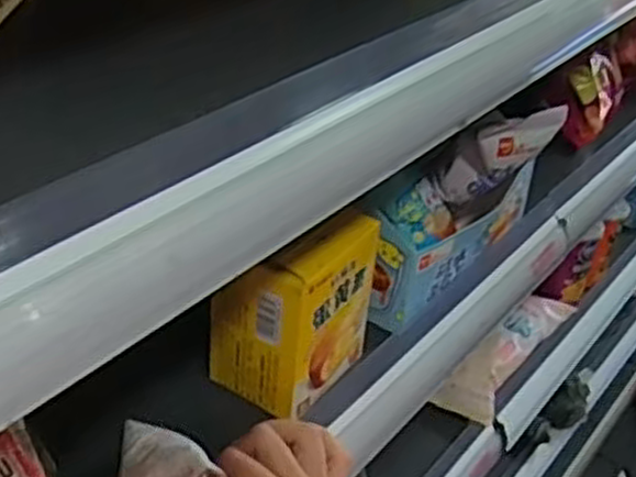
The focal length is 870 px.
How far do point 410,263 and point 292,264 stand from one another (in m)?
0.123

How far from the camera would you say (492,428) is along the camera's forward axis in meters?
0.904

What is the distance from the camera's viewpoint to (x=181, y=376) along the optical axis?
1.768 ft

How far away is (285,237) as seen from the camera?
0.352 m

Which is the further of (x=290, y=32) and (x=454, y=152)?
(x=454, y=152)

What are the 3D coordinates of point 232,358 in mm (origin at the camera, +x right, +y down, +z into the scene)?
(-52, 73, 528)

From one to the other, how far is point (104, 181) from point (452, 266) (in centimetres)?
37.6

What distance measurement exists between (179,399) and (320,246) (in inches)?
5.06

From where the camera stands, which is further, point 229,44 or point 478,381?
point 478,381

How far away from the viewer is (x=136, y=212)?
29.6 cm

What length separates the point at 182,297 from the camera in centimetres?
30.6

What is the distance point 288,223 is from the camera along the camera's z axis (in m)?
0.352

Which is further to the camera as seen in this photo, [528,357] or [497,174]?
[528,357]

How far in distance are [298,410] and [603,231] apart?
671 mm

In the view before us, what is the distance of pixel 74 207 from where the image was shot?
284mm

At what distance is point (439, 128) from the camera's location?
447mm

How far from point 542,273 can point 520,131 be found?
16.8 centimetres

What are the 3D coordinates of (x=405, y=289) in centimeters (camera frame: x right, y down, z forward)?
(5.9, 3.4, 58.9)

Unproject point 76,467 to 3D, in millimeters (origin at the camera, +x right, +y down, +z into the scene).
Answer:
(-137, 130, 491)

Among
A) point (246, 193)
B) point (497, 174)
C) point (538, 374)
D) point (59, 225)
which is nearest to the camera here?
point (59, 225)

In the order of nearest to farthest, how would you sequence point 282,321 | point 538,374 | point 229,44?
point 282,321 → point 229,44 → point 538,374

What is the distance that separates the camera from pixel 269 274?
486 millimetres

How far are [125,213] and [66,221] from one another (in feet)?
0.071
